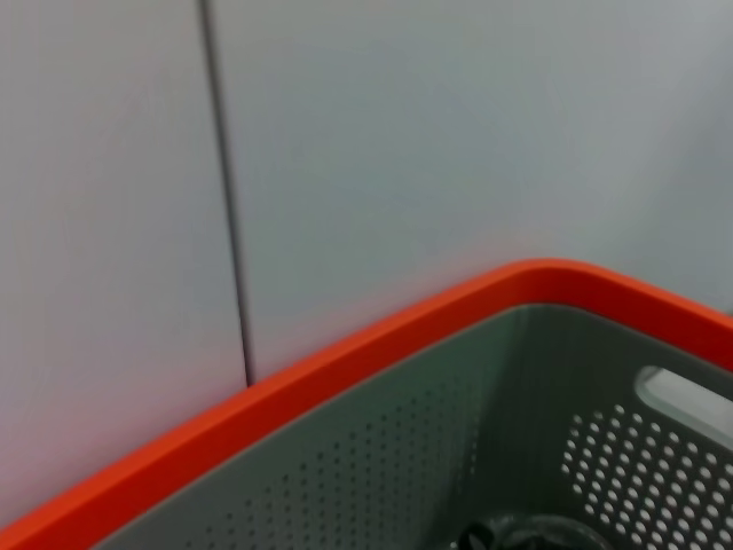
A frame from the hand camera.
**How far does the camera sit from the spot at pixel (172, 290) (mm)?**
about 260 mm

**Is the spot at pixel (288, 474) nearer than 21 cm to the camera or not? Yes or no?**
no

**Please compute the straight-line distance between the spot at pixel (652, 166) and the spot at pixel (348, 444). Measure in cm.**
about 26.4 cm

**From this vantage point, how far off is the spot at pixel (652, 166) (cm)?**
about 44.3 cm

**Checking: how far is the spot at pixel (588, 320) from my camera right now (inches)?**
about 14.7 in

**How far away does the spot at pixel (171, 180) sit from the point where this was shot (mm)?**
about 241 mm

